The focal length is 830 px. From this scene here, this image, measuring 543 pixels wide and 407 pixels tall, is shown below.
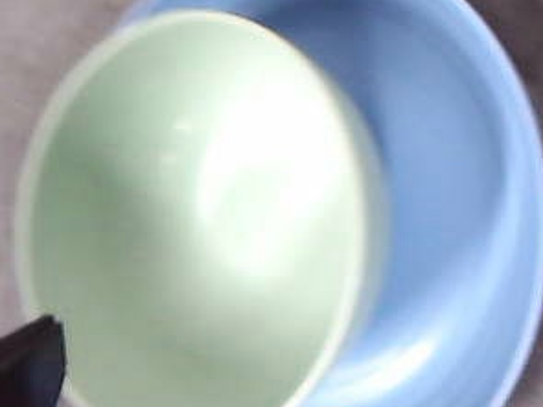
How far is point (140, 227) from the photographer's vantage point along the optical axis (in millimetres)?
324

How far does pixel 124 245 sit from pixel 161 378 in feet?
0.184

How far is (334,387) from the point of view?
0.976 ft

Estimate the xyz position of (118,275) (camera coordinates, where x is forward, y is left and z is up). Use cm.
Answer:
(31.7, 5.6, -2.6)

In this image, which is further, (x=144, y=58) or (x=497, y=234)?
(x=144, y=58)

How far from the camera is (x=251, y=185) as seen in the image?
12.44 inches

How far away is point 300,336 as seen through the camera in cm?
29.2

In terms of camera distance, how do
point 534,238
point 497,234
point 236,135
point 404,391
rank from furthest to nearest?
1. point 236,135
2. point 404,391
3. point 497,234
4. point 534,238

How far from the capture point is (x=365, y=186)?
0.240 m

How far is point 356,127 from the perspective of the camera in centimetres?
25.3

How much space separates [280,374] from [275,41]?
4.22 inches

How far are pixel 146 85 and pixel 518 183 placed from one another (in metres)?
0.134

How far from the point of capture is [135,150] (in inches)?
12.45

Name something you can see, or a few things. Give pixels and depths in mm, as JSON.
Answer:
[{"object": "bowl", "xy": [196, 227], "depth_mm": 328}]

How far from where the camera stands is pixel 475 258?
267 millimetres

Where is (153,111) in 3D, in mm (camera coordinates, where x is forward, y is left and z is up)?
(309, 43, 34)

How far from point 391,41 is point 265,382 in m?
0.121

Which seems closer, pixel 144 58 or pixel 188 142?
pixel 144 58
